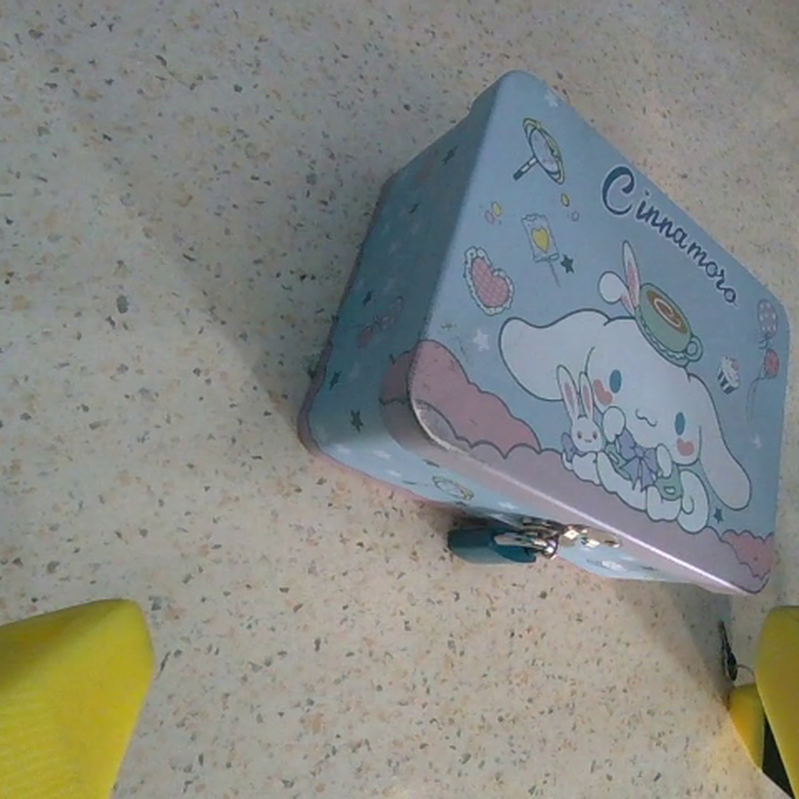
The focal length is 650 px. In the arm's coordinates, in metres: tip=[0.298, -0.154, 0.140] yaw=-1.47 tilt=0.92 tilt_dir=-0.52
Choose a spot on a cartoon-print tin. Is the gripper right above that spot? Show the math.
Cartoon-print tin: at (551, 353)
Going straight down, the gripper lands at: (191, 590)
Gap right in the picture ≈ 0.076 m
Gap up in the picture ≈ 0.070 m
Picture right, in the arm's axes = (cos(yaw), sin(yaw)) = (cos(-1.47), sin(-1.47)) = (0.101, -0.995)
Picture up, in the arm's axes = (-sin(yaw), cos(yaw)) = (0.995, 0.101)
Move = gap right × picture right + gap up × picture up = 0.076 × (0.101, -0.995) + 0.070 × (0.995, 0.101) = (0.077, -0.069) m
Target = tip + move = (0.298, -0.154) + (0.077, -0.069) = (0.375, -0.223) m
Distance to move = √(0.077² + (-0.069)²) = 0.103 m
Lined up (within 0.02 m)? 0.103 ≥ 0.02, so no
